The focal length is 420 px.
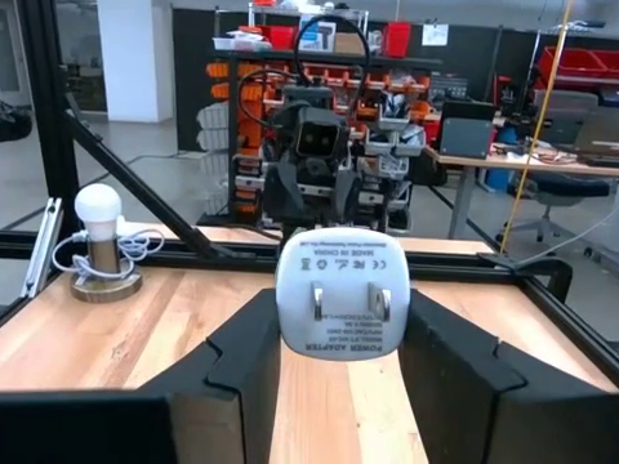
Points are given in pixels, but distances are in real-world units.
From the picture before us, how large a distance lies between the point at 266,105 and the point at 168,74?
10.865 ft

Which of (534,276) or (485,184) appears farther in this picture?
(485,184)

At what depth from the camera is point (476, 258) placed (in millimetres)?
729

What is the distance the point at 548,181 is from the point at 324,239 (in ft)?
10.52

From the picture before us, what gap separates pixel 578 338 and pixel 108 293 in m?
0.62

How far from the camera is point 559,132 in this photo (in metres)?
2.71

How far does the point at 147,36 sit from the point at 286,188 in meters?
5.21

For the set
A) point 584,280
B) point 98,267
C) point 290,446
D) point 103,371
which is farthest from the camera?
point 584,280

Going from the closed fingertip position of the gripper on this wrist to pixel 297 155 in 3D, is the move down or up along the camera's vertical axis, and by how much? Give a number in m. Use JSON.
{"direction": "up", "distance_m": 0.106}

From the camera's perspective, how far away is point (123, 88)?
496.9 centimetres

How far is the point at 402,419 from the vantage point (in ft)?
1.33

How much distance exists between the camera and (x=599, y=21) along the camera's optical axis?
4.42m

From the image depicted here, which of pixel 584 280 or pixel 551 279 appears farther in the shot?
pixel 584 280

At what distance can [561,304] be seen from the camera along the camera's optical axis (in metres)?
0.61

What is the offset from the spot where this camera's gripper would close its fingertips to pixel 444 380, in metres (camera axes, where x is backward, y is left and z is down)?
(0.034, -0.017, 0.008)

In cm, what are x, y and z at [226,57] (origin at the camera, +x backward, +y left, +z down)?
(-248.2, 50.2, -105.0)

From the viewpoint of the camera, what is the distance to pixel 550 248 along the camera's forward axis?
3.08 m

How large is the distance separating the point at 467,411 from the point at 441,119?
228.4 cm

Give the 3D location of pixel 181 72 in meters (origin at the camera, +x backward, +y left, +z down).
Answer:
(-4.333, 1.355, -1.679)

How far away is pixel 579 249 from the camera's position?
3161 millimetres

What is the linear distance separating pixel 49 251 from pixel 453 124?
2.01m

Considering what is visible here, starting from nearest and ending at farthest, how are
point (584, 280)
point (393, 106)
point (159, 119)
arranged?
point (393, 106), point (584, 280), point (159, 119)

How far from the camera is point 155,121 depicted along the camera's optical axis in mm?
5137

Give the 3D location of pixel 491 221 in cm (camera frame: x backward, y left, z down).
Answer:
(-341.6, -147.6, -9.0)

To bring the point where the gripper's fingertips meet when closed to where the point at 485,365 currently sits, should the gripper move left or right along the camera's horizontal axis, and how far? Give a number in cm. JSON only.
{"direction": "right", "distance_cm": 2.0}

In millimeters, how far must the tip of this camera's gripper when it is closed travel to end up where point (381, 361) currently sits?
403

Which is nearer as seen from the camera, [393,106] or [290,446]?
[290,446]
